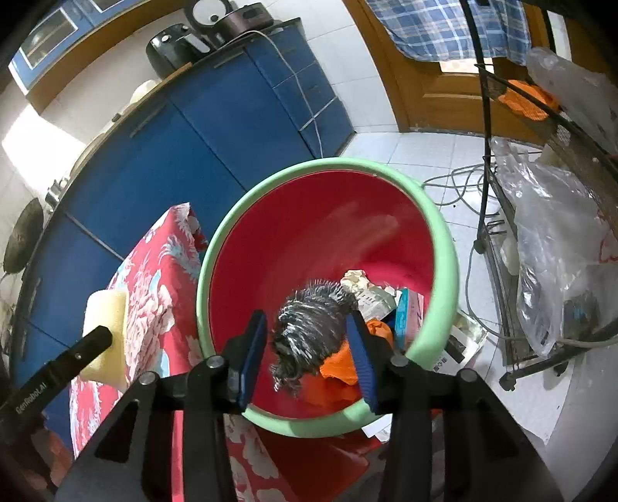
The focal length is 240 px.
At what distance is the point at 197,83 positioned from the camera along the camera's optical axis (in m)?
0.58

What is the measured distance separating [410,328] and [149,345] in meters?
0.33

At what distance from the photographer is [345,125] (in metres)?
1.18

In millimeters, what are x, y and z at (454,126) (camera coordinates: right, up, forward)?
(719, 637, 873)

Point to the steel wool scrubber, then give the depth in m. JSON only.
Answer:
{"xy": [309, 332], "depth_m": 0.115}

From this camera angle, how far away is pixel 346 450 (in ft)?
0.75

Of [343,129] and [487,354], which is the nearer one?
[487,354]

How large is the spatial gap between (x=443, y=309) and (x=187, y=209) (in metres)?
0.43

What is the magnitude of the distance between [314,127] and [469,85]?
78.1 centimetres

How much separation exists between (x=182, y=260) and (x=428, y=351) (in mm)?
293

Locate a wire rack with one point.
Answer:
[486,129]

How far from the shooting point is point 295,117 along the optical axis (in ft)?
3.06

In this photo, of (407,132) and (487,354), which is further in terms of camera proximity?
(407,132)

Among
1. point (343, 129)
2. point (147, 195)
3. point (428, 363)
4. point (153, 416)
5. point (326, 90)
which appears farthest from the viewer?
point (343, 129)

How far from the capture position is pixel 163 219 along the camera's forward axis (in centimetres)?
36.2

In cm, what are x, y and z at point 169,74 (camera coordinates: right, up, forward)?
(-58.4, 76.7, 65.0)

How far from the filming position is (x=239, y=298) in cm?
28.2

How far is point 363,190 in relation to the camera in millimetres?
224

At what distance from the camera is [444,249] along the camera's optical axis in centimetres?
11.9
